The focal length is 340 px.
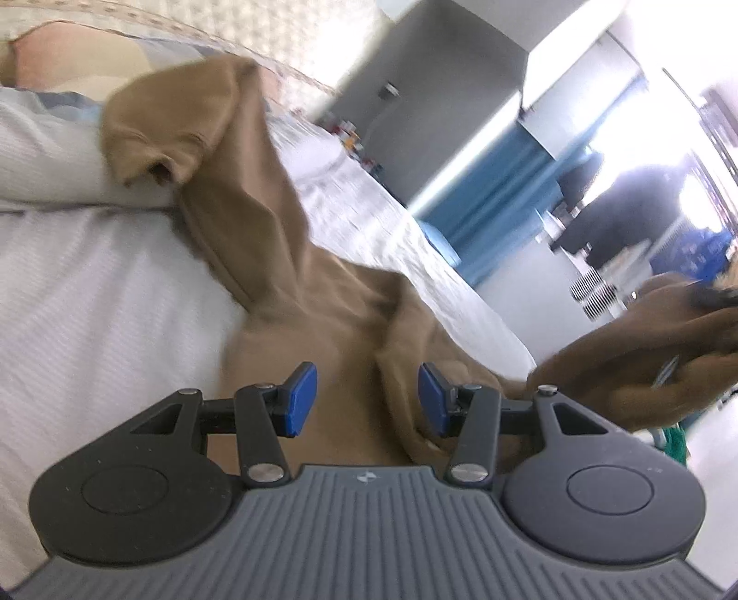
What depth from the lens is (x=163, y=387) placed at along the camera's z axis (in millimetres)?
236

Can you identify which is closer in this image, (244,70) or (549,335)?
(244,70)

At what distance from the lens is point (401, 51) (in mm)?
1224

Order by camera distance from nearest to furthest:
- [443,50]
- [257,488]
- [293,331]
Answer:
[257,488]
[293,331]
[443,50]

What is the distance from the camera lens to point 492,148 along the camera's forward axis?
2.156 m

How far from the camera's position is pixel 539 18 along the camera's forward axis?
863 mm

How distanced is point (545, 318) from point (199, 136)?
8.571ft

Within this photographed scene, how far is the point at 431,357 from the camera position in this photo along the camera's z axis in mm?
484

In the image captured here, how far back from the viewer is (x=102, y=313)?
23.0 cm

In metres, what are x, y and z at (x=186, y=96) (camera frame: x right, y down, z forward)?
(-0.205, -0.219, 0.305)

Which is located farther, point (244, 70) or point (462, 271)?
point (462, 271)

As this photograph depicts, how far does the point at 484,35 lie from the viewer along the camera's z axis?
106.3 centimetres

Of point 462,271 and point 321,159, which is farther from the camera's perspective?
point 462,271

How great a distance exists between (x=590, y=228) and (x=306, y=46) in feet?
4.543

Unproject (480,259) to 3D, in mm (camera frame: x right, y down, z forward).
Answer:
(590, -170, 1743)

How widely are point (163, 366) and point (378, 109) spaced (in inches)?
63.29

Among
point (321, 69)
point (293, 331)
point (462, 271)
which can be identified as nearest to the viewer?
point (293, 331)

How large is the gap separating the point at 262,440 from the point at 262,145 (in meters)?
0.423

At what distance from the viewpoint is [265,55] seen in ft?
2.453

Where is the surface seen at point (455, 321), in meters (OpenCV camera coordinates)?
(0.198, 0.067, 0.768)

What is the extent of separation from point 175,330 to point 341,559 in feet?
0.970

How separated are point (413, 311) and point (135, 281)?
345 mm

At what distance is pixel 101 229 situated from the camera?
27.4 cm
